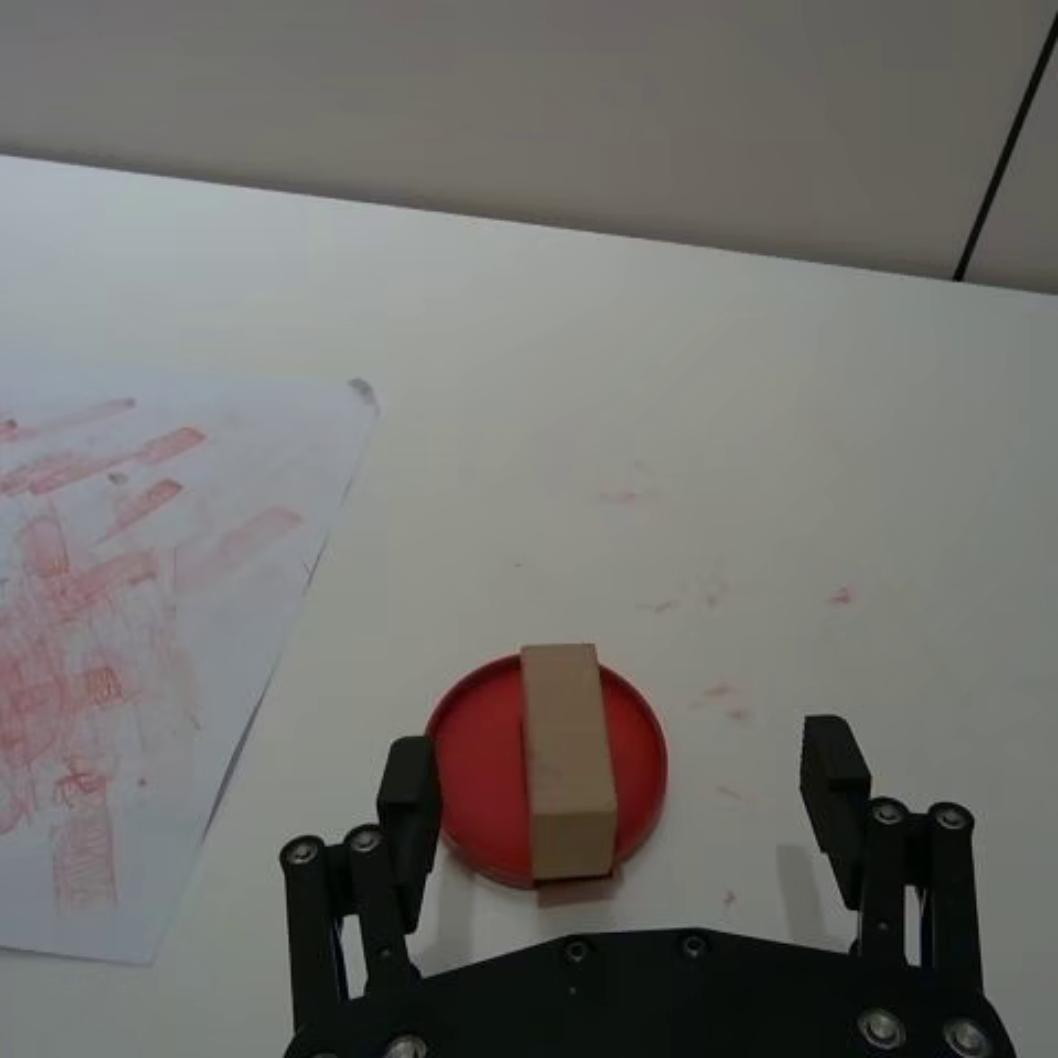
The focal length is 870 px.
The real-world length of the stamp at pixel (560, 752) comes to approximately 5.6cm.
The true width of the stamp at pixel (560, 752) is 1.9cm.
Measured from the camera, the stamp at pixel (560, 752) is 19.7cm away.
